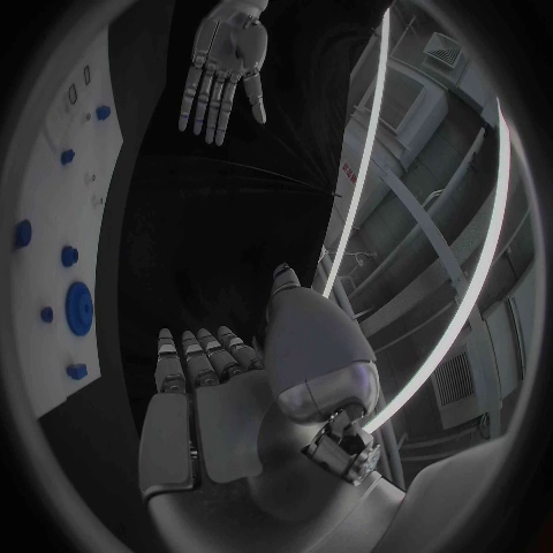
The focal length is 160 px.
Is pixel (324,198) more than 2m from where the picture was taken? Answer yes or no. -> no
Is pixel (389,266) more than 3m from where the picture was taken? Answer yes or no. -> no
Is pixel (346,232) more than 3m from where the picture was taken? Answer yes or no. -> no
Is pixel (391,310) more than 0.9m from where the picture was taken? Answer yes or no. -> yes
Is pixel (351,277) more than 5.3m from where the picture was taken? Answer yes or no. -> no
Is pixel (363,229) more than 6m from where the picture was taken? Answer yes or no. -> no
